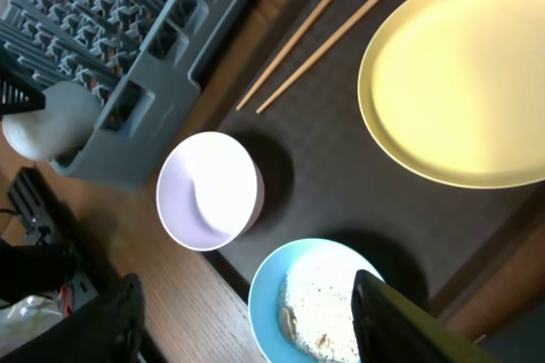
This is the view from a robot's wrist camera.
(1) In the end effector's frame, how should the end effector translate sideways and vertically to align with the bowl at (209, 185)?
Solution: The gripper should go 0.038 m to the left and 0.089 m down.
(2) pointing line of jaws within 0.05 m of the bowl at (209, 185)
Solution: no
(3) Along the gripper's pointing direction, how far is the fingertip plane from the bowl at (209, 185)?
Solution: That'd be 0.264 m.
